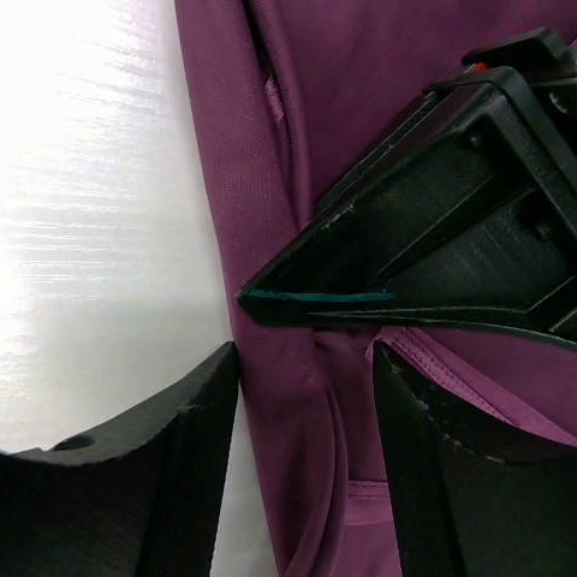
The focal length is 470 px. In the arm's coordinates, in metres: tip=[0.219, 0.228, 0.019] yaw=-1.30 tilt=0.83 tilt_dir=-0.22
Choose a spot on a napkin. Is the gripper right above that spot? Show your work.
Napkin: pixel (322, 398)
Where the gripper would land: (301, 354)
Error right in the image ≈ 0.007 m
Error up in the image ≈ -0.016 m
Image right, in the arm's axes = (cos(yaw), sin(yaw)) = (cos(-1.30), sin(-1.30)) = (0.267, -0.964)
Image up, in the arm's axes = (-sin(yaw), cos(yaw)) = (0.964, 0.267)
Move = error right × image right + error up × image up = 0.007 × (0.267, -0.964) + (-0.016) × (0.964, 0.267) = (-0.014, -0.011) m
Goal = tip + move = (0.219, 0.228) + (-0.014, -0.011) = (0.205, 0.217) m
Distance to move = √((-0.014)² + (-0.011)²) = 0.018 m
Lined up (within 0.02 m)? 0.018 < 0.02, so yes
